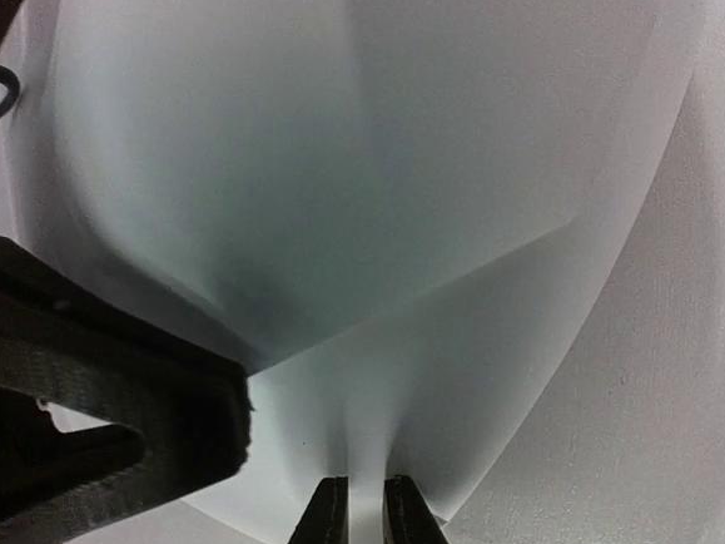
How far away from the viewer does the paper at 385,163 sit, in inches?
Its depth is about 3.3 in.
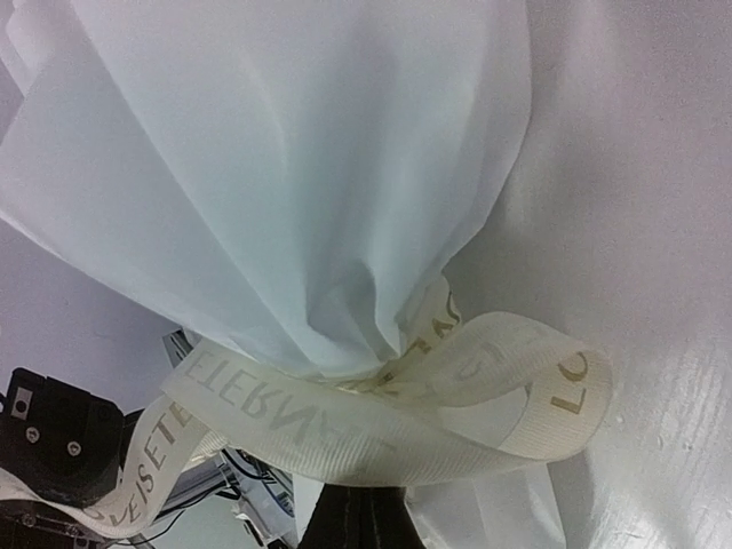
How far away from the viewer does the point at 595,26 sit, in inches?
Its depth is about 2.6 in.
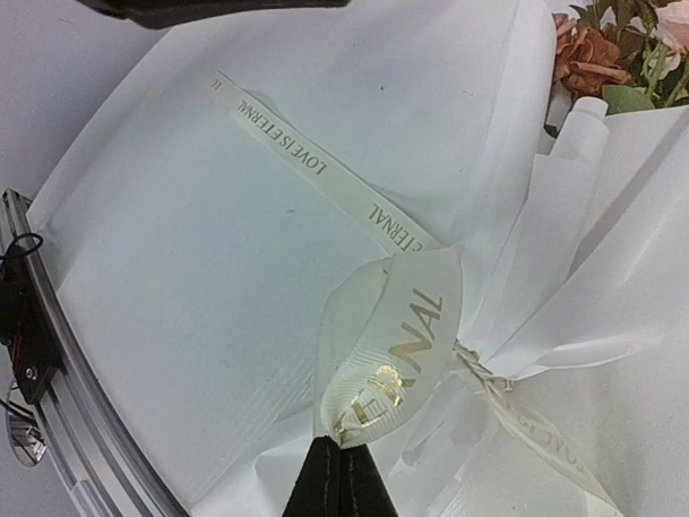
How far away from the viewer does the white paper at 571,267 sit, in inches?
Its depth is about 5.4 in.
